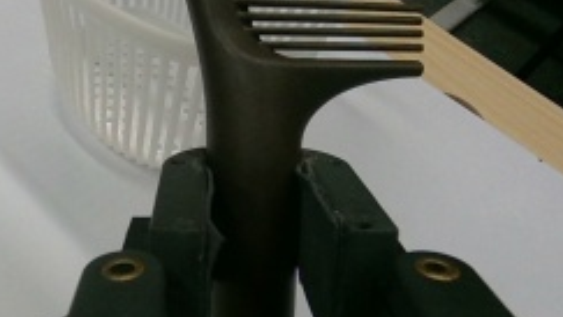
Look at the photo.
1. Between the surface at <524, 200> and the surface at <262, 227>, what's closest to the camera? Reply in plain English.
It looks like the surface at <262, 227> is nearer.
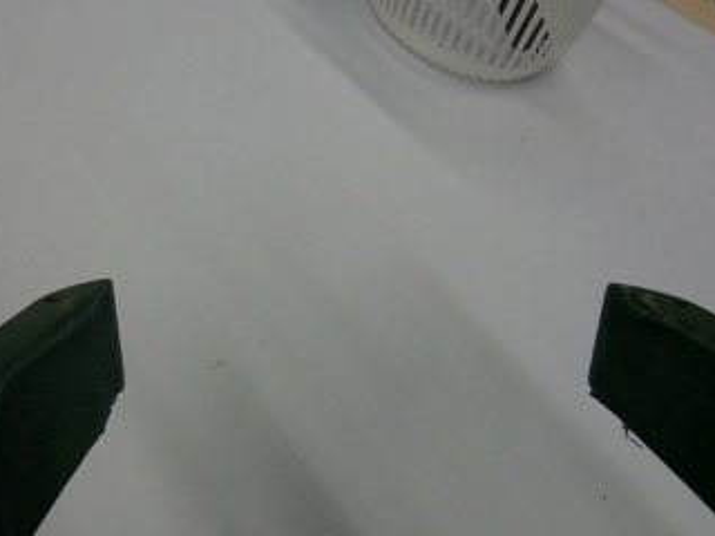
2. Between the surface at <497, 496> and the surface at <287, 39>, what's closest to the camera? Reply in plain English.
It looks like the surface at <497, 496> is nearer.
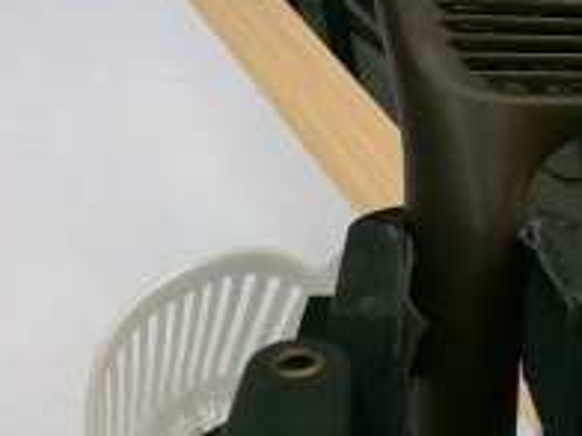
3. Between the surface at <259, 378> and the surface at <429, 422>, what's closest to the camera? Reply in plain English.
It looks like the surface at <259, 378> is nearer.
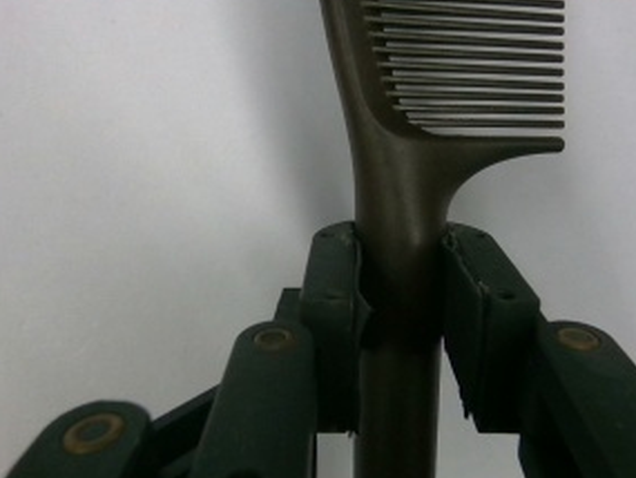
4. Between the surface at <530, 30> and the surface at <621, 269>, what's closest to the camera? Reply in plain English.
It looks like the surface at <530, 30> is nearer.
